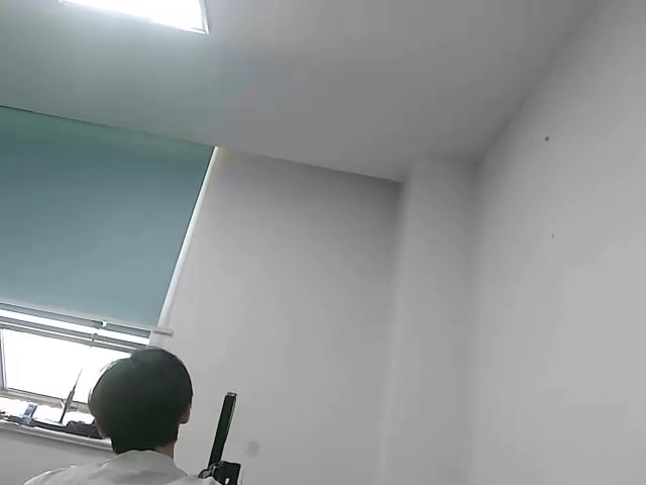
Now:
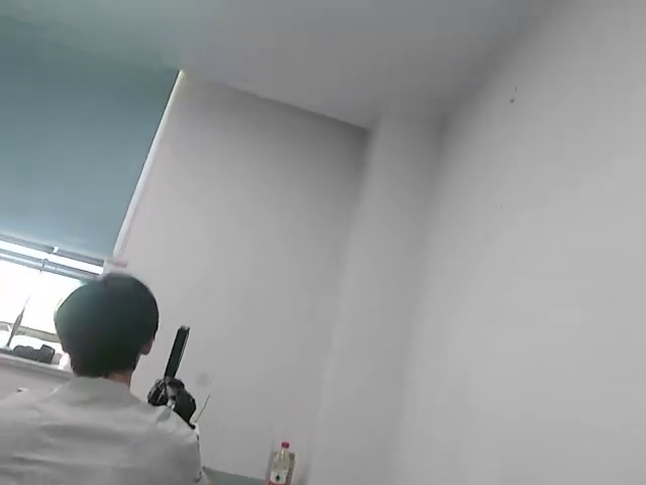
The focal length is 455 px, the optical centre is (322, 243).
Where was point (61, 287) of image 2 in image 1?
[109, 361]
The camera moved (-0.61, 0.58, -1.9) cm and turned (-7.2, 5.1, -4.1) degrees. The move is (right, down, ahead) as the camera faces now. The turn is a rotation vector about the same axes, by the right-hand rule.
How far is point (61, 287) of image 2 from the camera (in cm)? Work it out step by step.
Match in image 1: (109, 361)
Lens distortion: small
Corrected for the turn = (109, 361) rotated by (7.2, -5.1, 4.1) degrees = (57, 289)
Disparity in x = 57 - 61 = -4 px, too small to triangulate
Depth ≈ 216.8 cm
